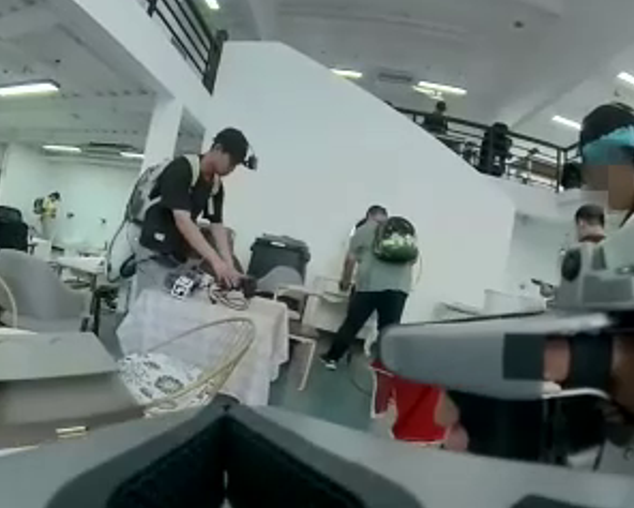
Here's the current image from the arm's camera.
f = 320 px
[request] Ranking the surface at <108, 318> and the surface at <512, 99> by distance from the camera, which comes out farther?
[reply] The surface at <512, 99>
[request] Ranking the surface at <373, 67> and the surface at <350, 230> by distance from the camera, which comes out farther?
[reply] The surface at <373, 67>
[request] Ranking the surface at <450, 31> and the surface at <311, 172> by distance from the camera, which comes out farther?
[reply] The surface at <450, 31>
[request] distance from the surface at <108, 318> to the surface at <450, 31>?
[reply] About 8.0 meters
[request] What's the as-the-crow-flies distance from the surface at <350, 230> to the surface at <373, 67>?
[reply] About 6.0 meters
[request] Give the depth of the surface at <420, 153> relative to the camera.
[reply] About 3.9 meters
